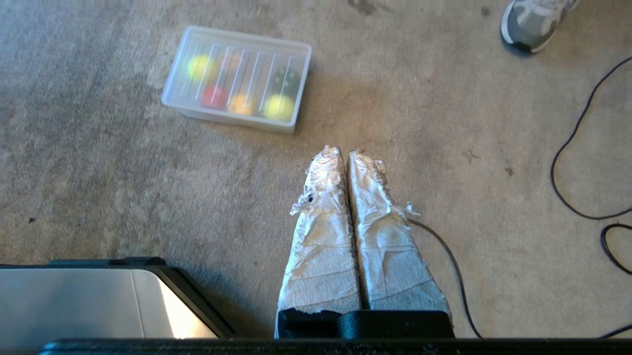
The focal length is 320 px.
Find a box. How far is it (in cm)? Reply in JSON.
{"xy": [232, 118], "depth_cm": 64.7}
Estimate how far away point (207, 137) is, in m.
0.69
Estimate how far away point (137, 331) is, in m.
0.38
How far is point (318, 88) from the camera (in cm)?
71.1
